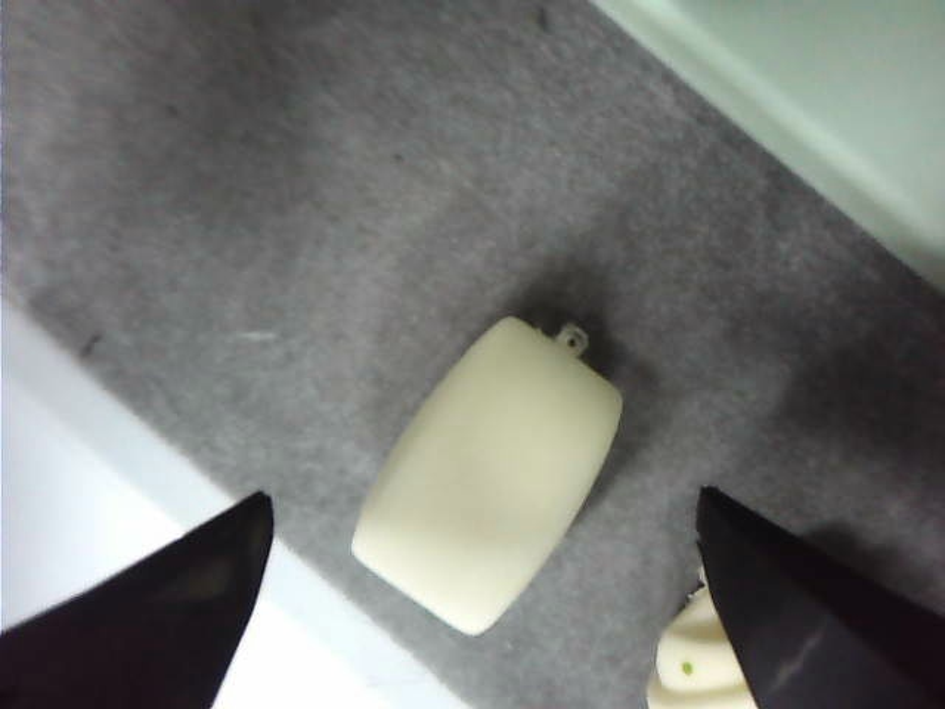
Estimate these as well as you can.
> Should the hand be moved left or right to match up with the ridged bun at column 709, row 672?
right
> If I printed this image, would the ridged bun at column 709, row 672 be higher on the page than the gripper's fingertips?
no
